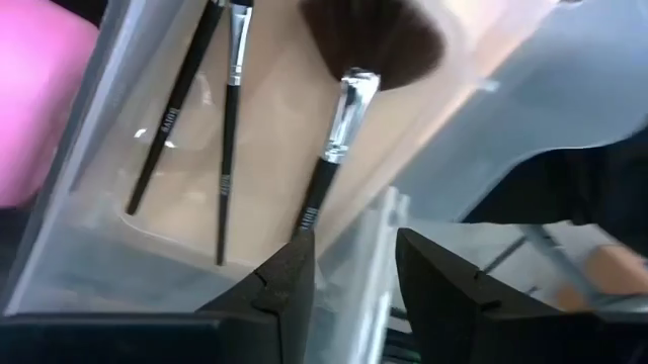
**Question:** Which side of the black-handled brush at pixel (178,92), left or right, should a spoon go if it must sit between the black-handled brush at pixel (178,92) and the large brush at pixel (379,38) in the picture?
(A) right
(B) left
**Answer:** (A)

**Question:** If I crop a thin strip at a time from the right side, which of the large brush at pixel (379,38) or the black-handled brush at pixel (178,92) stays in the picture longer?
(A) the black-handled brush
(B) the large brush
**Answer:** (A)

